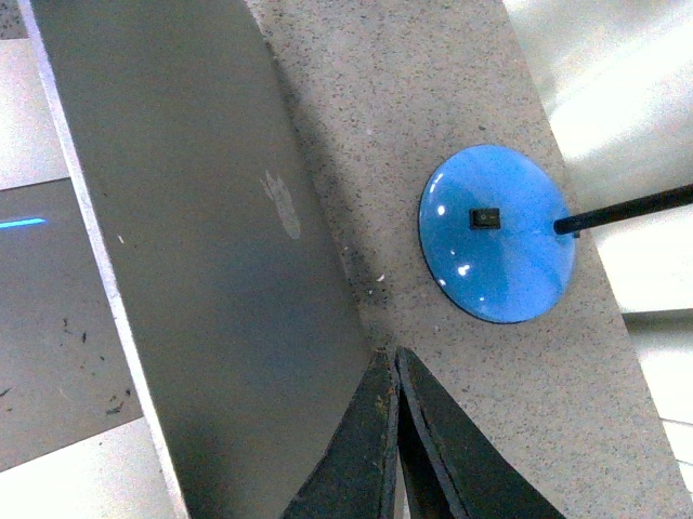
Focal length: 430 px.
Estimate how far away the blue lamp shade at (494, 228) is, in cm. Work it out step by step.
True size ~ 14.0 cm
Edge pixels: (477, 146), (514, 322)
Apparent size = sqrt((514 - 477)**2 + (322 - 146)**2) = 180 px
Depth = focal length * true size / apparent size = 430 * 14.0 / 180 = 33.4 cm
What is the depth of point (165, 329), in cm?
8.2
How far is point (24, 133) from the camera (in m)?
0.235
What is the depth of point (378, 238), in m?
0.306
